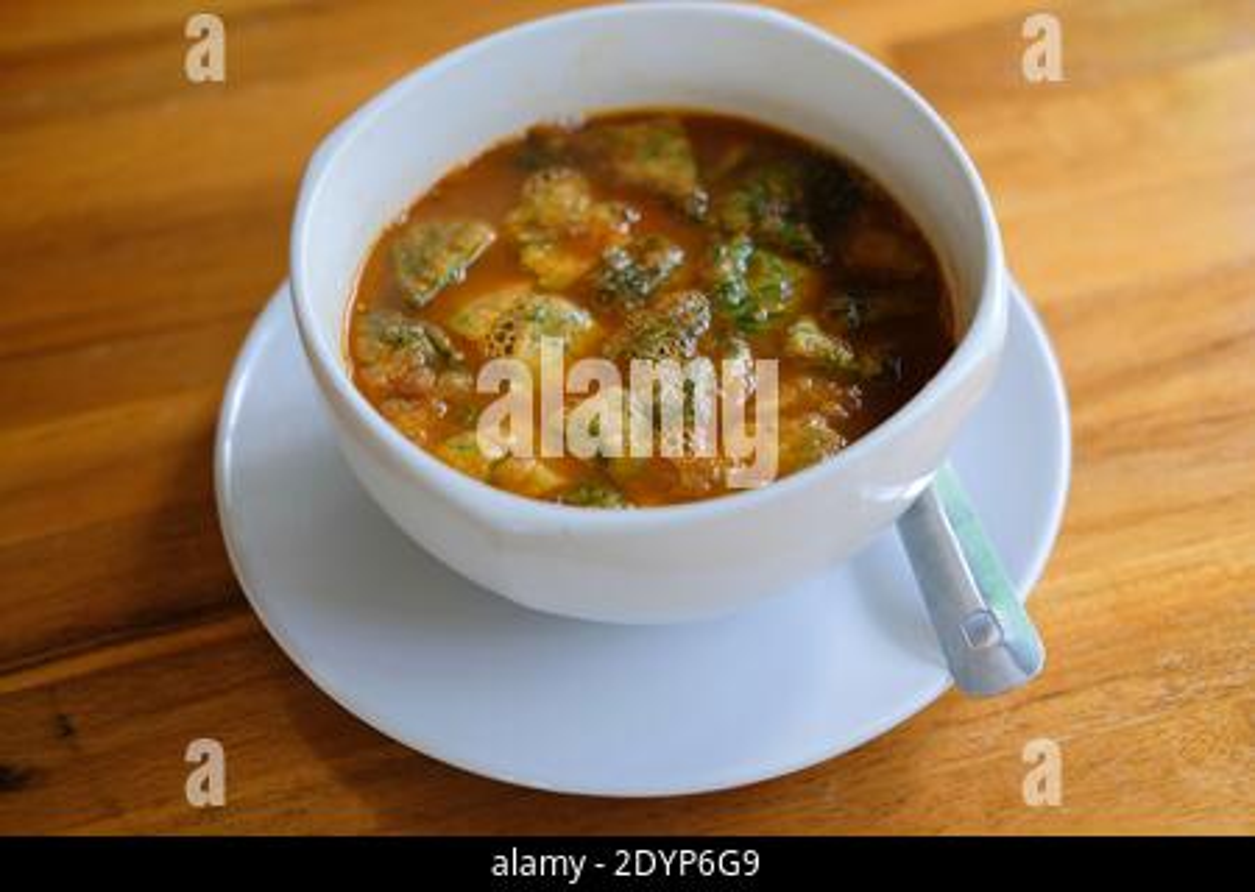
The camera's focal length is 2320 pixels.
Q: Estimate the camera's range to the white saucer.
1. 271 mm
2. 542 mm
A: 2
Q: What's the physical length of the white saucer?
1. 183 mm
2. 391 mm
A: 1
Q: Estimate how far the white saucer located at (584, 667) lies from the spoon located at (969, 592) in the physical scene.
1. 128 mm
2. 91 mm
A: 2
